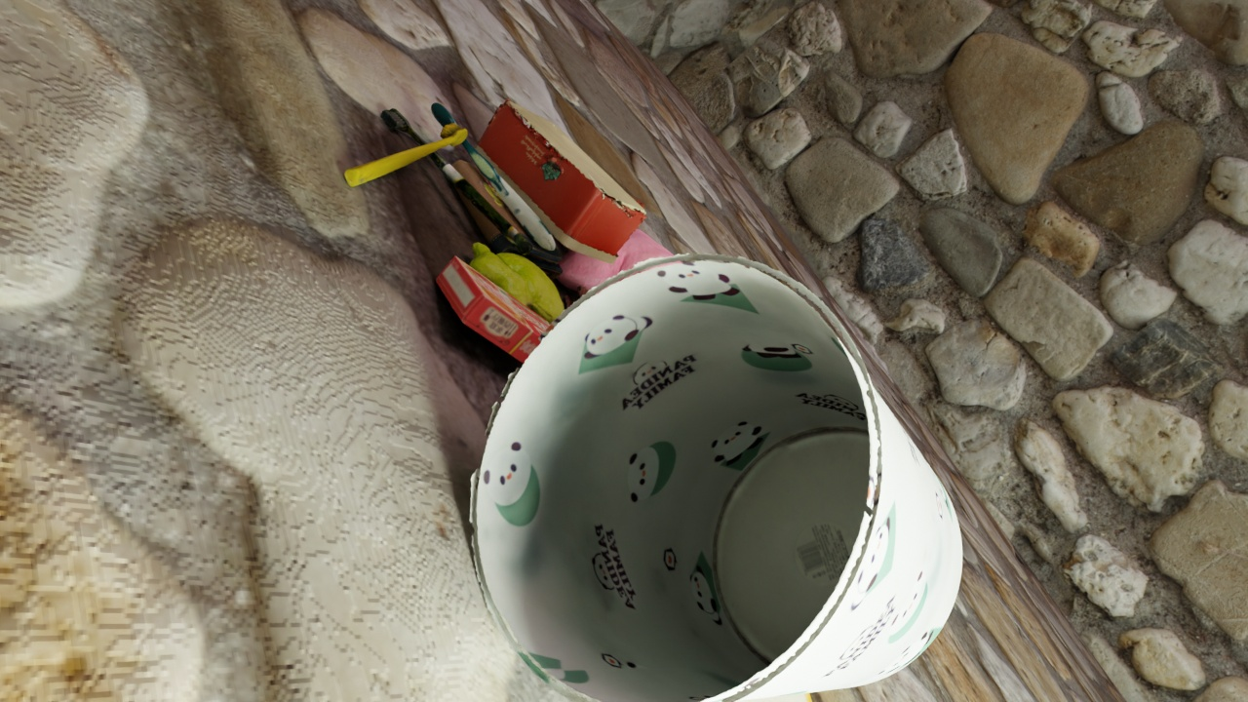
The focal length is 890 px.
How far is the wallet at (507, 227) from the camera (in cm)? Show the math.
Opposite edges: (440, 168), (557, 275)
True size across the line of sight ≈ 14.7 cm
Apparent size = √((557 − 440)² + (275 − 168)²) = 159 px
Depth = focal length × true size ÷ apparent size = 890 × 14.7 ÷ 159 = 82.3 cm
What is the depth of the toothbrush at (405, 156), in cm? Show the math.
Opposite edges: (345, 180), (466, 129)
True size across the line of sight ≈ 10.6 cm
Apparent size = √((466 − 345)² + (180 − 129)²) = 131 px
Depth = focal length × true size ÷ apparent size = 890 × 10.6 ÷ 131 = 72.0 cm
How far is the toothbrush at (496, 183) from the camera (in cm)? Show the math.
Opposite edges: (435, 103), (553, 252)
True size across the line of sight ≈ 17.3 cm
Apparent size = √((553 − 435)² + (252 − 103)²) = 190 px
Depth = focal length × true size ÷ apparent size = 890 × 17.3 ÷ 190 = 81.0 cm
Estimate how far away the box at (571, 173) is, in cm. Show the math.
Opposite edges: (489, 120), (623, 244)
True size across the line of sight ≈ 17.2 cm
Apparent size = √((623 − 489)² + (244 − 120)²) = 183 px
Depth = focal length × true size ÷ apparent size = 890 × 17.2 ÷ 183 = 83.7 cm
